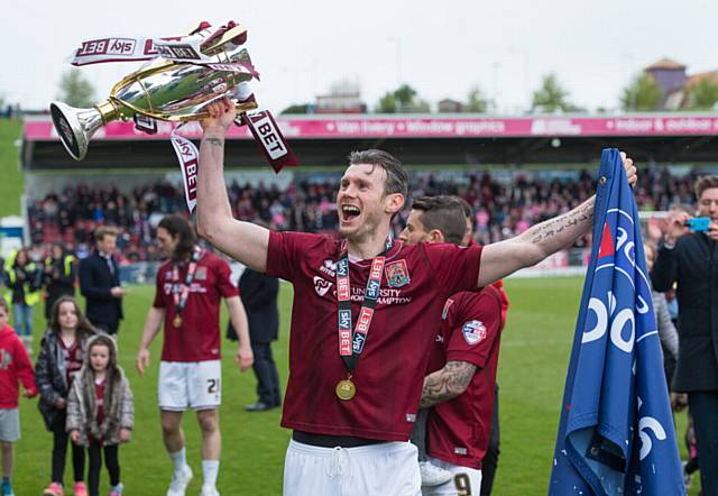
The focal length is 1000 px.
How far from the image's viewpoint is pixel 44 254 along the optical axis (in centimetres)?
1773

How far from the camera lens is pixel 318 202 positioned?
42.8m

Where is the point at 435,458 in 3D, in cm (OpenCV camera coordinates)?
(35, 95, 451)

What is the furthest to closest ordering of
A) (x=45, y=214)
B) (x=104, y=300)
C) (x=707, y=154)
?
1. (x=707, y=154)
2. (x=45, y=214)
3. (x=104, y=300)

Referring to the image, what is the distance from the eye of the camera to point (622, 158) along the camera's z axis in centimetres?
366

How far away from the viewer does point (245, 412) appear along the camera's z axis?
11281 millimetres

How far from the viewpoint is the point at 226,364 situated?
48.9ft

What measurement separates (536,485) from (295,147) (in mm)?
38913

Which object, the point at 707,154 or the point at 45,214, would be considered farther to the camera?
the point at 707,154

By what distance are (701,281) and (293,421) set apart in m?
3.28

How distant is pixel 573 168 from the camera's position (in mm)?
48344

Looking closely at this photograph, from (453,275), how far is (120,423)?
4.15 m

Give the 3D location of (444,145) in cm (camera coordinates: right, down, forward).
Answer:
(397, -475, 4641)

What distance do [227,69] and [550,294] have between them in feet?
74.9

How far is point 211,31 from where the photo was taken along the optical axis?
350cm

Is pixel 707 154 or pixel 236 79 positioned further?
pixel 707 154

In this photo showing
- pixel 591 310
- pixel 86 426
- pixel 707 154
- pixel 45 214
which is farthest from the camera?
pixel 707 154

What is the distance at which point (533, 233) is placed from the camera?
12.1 ft

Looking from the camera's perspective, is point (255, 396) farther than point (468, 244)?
Yes

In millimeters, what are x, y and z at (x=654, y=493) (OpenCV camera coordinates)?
(1011, 839, 3430)

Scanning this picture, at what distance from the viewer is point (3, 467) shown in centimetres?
764

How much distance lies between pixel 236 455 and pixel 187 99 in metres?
6.16

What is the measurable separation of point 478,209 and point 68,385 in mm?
37104
